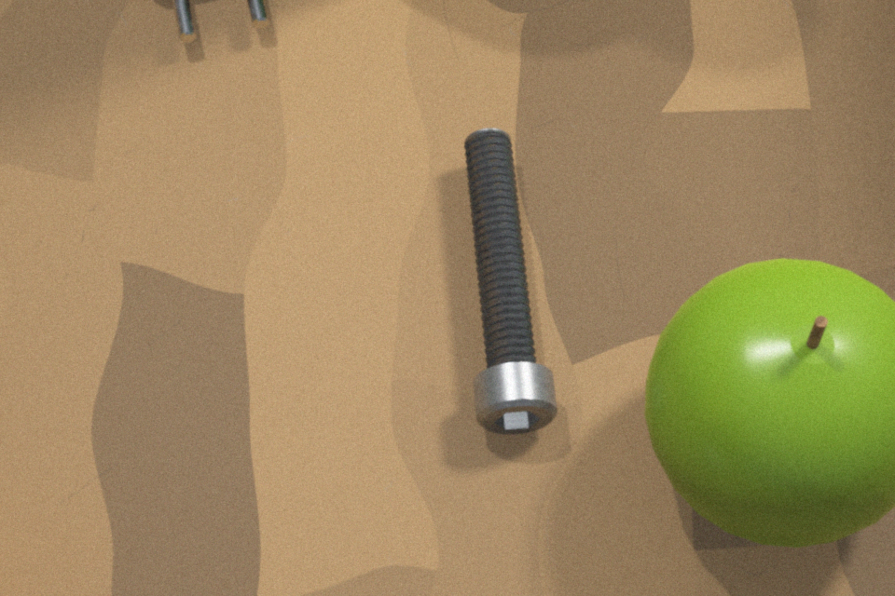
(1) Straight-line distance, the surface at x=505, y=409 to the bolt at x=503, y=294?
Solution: 3.0 centimeters
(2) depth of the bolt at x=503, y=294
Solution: 41.4 centimeters
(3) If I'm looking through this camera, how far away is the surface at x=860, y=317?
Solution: 36.5 centimeters
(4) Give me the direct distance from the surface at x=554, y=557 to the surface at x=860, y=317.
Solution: 8.9 centimeters
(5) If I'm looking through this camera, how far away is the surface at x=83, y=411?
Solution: 41.8 centimeters
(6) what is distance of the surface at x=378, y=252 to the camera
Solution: 43.6 centimeters
